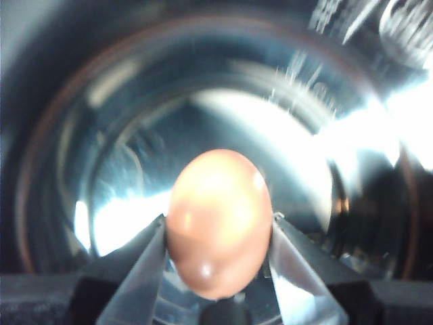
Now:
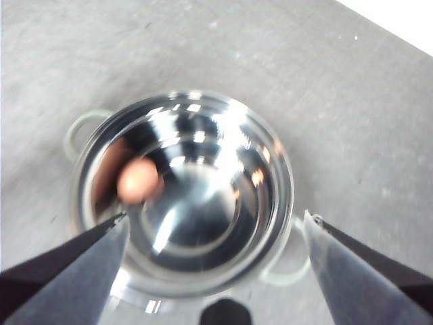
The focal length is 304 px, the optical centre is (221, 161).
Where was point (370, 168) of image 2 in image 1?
out of view
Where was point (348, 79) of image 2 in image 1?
out of view
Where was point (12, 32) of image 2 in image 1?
out of view
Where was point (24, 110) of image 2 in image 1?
out of view
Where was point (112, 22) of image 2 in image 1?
out of view
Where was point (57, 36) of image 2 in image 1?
out of view
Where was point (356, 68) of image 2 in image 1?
out of view
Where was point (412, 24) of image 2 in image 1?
out of view
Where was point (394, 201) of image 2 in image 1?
out of view
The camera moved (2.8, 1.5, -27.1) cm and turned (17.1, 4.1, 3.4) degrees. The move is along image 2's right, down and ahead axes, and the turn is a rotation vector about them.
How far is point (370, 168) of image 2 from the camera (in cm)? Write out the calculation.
In image 1: out of view, so can't triangulate
Estimated depth: about 46.5 cm
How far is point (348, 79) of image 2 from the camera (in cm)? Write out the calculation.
In image 1: out of view, so can't triangulate
Estimated depth: about 51.6 cm
